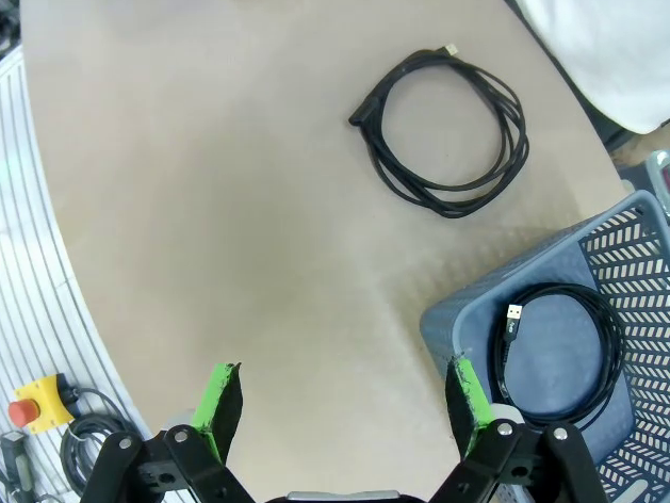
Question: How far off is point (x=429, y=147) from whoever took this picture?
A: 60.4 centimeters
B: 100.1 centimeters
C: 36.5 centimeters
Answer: C

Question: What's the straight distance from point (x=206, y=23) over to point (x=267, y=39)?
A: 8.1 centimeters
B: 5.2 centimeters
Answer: A

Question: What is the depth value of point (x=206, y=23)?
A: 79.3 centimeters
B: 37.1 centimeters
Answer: B

